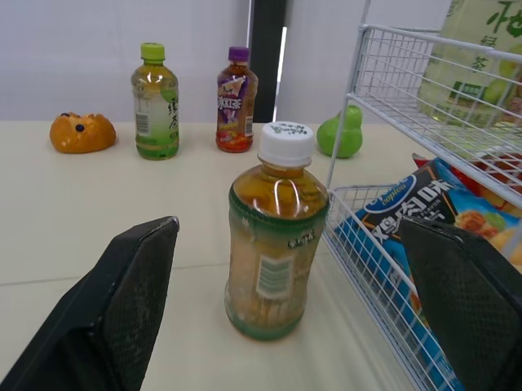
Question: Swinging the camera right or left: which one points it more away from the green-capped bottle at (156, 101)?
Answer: Right.

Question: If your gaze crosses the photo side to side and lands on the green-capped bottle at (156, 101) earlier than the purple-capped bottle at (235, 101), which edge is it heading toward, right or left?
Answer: Right.

